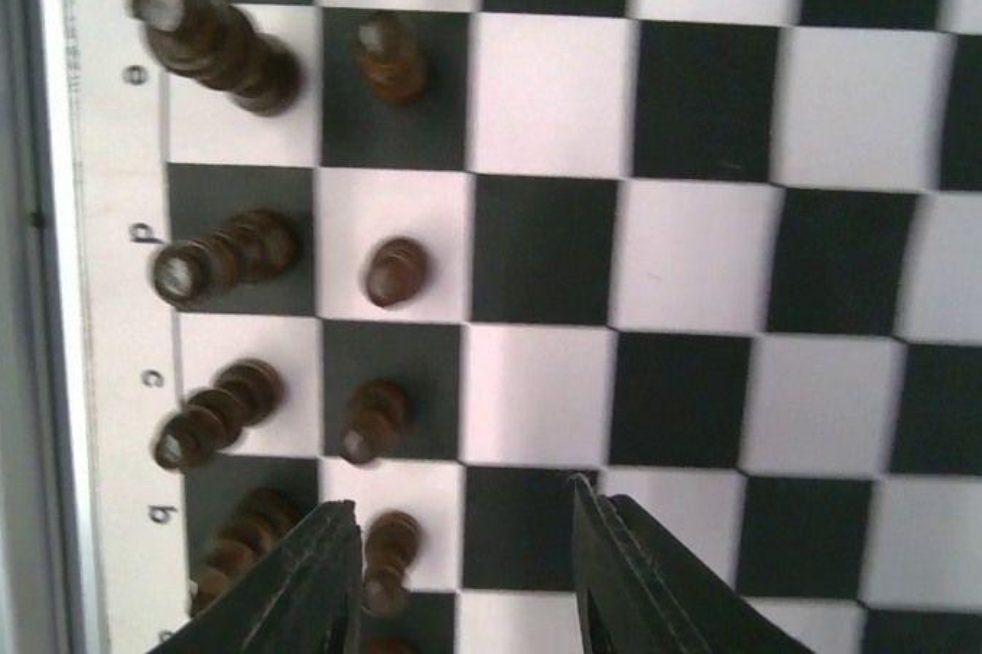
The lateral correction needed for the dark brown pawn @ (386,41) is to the left.
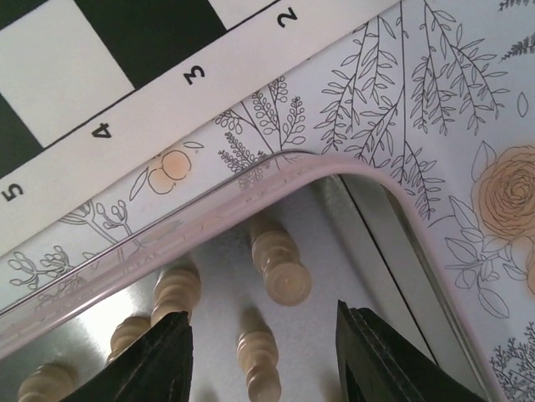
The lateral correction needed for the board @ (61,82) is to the left.
